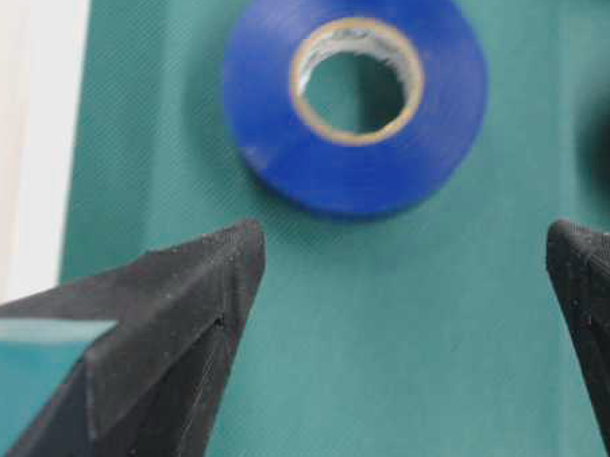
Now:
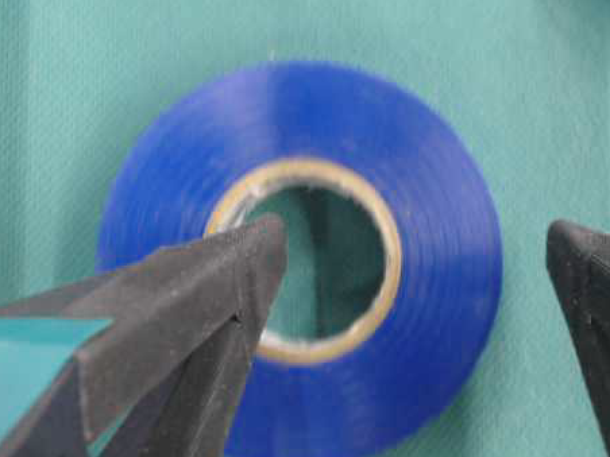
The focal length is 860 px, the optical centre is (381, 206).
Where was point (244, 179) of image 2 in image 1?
[321, 23]
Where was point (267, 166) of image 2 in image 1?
[336, 16]
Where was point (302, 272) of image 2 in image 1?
[348, 103]
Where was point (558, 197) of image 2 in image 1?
[524, 70]
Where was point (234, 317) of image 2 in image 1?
on the gripper
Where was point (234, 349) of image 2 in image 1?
on the gripper
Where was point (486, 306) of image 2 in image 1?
[475, 116]
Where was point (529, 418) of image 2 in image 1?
[498, 213]
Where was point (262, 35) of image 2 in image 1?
out of view
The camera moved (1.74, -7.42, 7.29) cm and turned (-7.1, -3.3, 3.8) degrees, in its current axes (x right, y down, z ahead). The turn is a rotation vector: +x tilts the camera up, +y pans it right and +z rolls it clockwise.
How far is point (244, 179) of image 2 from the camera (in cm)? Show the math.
In image 1: (321, 23)
Lens distortion: small
With the camera's turn undone = (321, 23) rotated by (7.1, 3.3, -3.8) degrees = (353, -88)
Parallax in y = -88 − 179 = -267 px
Pixels from centre = -88 − 206 = -294 px
Depth = (focal length × move down − pixels from centre × move ahead) / parallax = (860 × (-7.42) − (-294) × 7.29) / (-267) = (-6381.2 − (-2143.26)) / (-267) = -4237.94 / (-267) = 15.9 cm
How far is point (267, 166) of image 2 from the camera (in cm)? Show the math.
In image 1: (336, 16)
Lens distortion: small
With the camera's turn undone = (336, 16) rotated by (7.1, 3.3, -3.8) degrees = (368, -97)
Parallax in y = -97 − 166 = -263 px
Pixels from centre = -97 − 206 = -303 px
Depth = (focal length × move down − pixels from centre × move ahead) / parallax = (860 × (-7.42) − (-303) × 7.29) / (-263) = (-6381.2 − (-2208.87)) / (-263) = -4172.33 / (-263) = 15.9 cm
